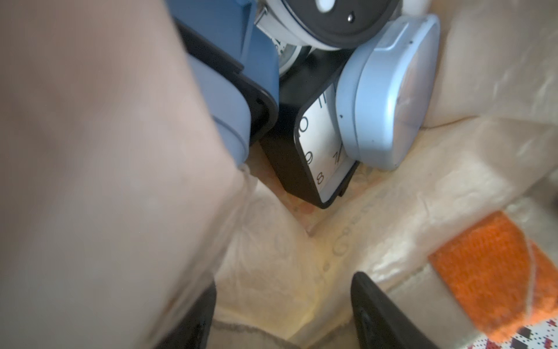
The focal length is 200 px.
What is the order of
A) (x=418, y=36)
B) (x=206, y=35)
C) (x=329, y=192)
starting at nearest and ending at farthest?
(x=206, y=35)
(x=418, y=36)
(x=329, y=192)

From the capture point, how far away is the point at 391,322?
0.210ft

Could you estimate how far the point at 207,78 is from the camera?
79 millimetres

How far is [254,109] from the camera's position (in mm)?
102

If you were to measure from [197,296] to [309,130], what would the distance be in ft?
0.360

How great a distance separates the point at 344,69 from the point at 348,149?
61 mm

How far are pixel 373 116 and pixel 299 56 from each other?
69 mm

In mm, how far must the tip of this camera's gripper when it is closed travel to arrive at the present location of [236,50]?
102

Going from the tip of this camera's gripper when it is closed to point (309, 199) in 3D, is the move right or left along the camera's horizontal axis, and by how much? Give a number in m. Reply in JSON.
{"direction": "right", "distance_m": 0.025}

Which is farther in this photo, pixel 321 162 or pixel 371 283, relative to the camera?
pixel 321 162

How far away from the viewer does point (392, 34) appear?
13.1 centimetres

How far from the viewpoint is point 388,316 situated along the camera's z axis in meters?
0.066

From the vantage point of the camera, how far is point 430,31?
5.17 inches

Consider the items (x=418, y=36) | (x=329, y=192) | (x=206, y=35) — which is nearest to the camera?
(x=206, y=35)

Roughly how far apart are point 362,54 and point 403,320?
0.142m

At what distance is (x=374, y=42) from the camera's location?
0.440 ft

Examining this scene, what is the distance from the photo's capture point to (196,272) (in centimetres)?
7.8

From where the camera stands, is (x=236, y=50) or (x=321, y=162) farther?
(x=321, y=162)

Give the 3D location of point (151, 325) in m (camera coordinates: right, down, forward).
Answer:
(-0.044, 0.048, 0.066)

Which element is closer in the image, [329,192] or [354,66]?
[354,66]

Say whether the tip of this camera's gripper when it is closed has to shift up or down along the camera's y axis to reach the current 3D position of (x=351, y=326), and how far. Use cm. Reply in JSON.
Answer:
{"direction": "down", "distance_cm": 3.6}

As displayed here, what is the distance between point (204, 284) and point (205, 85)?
0.253ft

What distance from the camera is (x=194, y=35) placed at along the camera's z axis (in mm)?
73

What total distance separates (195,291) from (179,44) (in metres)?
0.088

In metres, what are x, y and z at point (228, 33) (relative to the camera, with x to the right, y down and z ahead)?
(-0.023, -0.055, 0.083)

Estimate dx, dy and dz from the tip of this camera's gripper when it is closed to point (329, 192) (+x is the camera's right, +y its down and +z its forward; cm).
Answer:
(4.3, -3.4, 8.0)

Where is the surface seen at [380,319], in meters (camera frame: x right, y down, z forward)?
(0.035, 0.048, 0.069)
